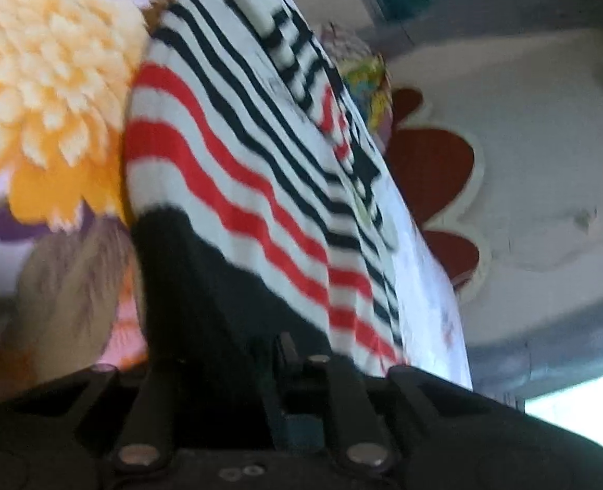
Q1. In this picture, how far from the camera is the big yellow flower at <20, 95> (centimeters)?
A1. 7.8

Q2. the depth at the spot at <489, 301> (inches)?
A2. 55.7

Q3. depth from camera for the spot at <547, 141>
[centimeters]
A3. 163.2

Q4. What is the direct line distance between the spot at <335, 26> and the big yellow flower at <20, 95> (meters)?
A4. 2.022

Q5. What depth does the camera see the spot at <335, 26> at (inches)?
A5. 69.5

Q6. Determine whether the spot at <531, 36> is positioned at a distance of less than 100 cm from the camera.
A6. no

